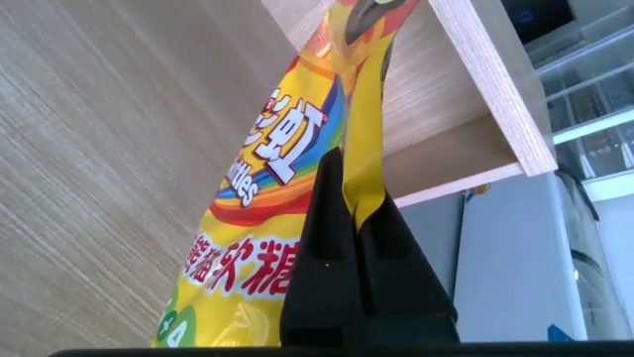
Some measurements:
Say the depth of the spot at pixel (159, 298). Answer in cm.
27.8
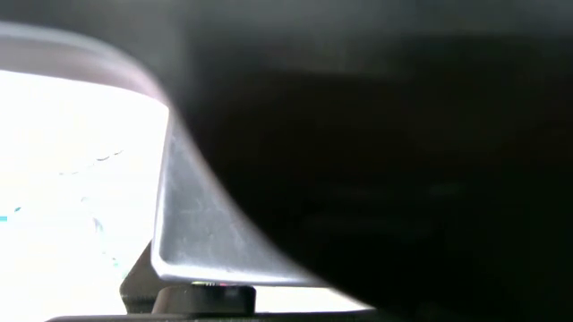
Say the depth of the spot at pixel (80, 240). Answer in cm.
18.7
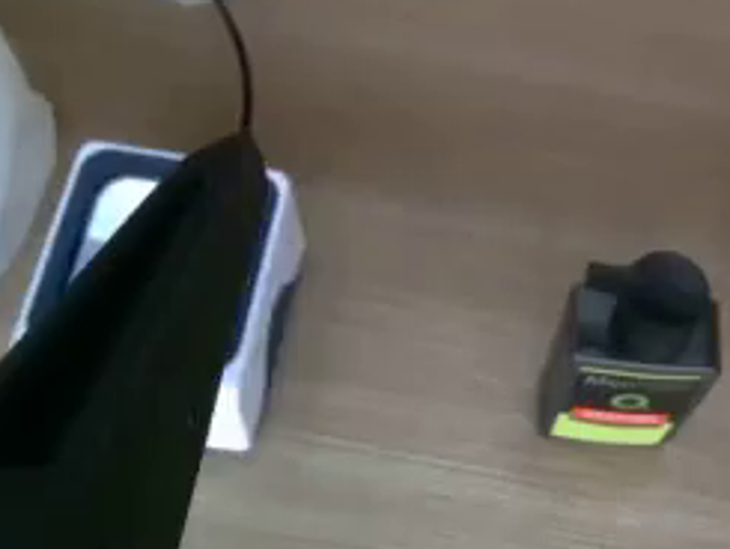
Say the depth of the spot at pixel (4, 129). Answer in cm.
45.8
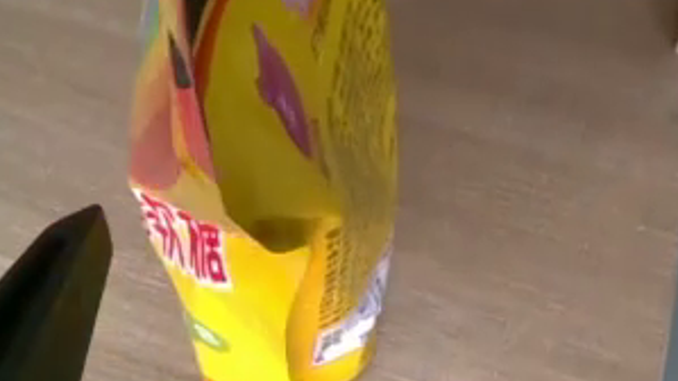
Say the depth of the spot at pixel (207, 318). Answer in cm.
18.7
